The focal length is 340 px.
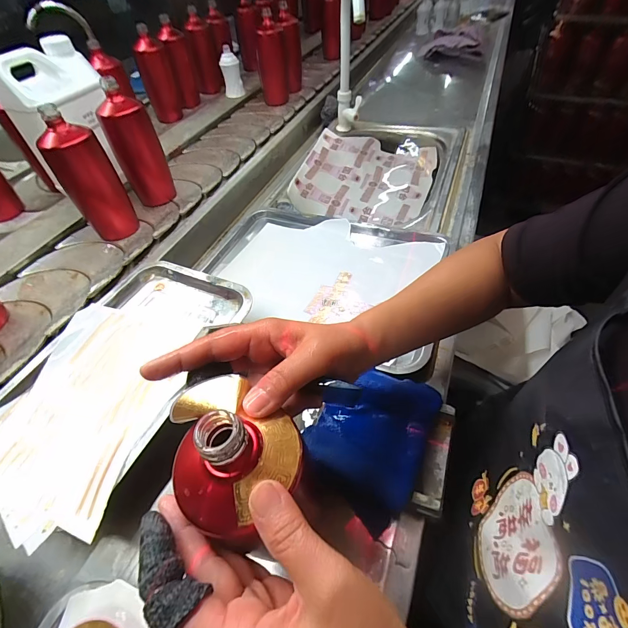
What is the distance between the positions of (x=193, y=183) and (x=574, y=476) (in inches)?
30.60

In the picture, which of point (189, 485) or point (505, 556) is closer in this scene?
point (189, 485)

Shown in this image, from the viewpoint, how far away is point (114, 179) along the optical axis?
0.582 metres

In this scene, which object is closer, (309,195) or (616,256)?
(616,256)

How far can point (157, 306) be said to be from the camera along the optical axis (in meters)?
0.472

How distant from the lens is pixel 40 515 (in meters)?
0.298

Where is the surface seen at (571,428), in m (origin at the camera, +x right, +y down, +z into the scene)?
(0.150, 0.067, 0.198)

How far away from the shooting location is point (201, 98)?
112.1 centimetres

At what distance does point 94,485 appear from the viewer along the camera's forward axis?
0.312 m

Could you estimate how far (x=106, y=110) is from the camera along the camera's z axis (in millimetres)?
581

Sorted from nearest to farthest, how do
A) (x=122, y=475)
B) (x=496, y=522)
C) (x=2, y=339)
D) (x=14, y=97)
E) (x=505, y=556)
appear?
(x=505, y=556)
(x=496, y=522)
(x=122, y=475)
(x=2, y=339)
(x=14, y=97)

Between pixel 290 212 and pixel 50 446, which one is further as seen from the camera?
pixel 290 212

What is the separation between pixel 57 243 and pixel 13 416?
0.382 meters

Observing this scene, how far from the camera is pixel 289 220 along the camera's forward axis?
65.7cm

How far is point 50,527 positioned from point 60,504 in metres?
0.018

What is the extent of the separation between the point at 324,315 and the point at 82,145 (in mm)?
454

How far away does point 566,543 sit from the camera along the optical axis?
0.186 meters

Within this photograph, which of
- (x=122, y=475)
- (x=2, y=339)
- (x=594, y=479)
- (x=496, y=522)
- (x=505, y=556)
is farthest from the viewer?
(x=2, y=339)

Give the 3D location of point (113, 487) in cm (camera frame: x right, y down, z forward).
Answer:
(-18.2, 15.7, 30.7)

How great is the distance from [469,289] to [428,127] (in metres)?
0.710

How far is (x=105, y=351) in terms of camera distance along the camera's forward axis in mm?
418

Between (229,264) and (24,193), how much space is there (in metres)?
0.557

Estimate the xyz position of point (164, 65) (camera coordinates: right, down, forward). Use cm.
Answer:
(-41.7, -69.6, 94.7)
